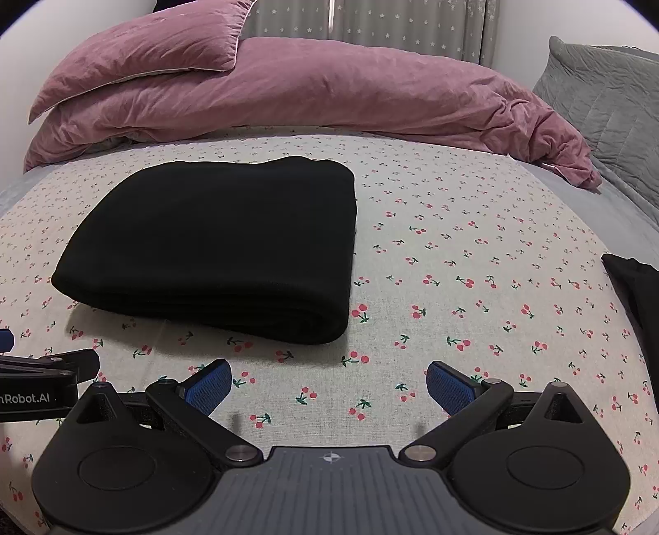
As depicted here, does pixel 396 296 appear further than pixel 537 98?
No

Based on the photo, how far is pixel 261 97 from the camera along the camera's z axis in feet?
1.791

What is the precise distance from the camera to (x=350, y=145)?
58.1 cm

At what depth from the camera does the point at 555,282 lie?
0.943 feet

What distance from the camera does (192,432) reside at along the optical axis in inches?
2.47

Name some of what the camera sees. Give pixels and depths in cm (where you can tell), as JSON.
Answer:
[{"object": "dark cloth", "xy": [639, 288]}, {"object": "grey quilted cushion", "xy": [610, 95]}, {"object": "mauve pillow", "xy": [144, 58]}, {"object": "bunched mauve duvet", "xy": [350, 91], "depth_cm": 56.8}]

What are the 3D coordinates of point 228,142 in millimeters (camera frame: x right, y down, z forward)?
(-220, -312, 560)

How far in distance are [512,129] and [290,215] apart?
0.729 m

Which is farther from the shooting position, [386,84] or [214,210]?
[386,84]

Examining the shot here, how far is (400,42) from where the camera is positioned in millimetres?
1710

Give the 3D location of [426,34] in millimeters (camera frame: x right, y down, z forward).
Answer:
(692, -1945, 1635)

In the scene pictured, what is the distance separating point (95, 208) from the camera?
8.86 inches

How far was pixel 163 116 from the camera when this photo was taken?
53.4cm

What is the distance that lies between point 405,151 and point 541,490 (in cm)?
65.2

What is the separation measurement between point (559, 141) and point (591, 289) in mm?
609

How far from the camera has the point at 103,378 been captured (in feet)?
0.554

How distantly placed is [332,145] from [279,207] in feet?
1.239

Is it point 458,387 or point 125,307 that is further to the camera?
point 125,307
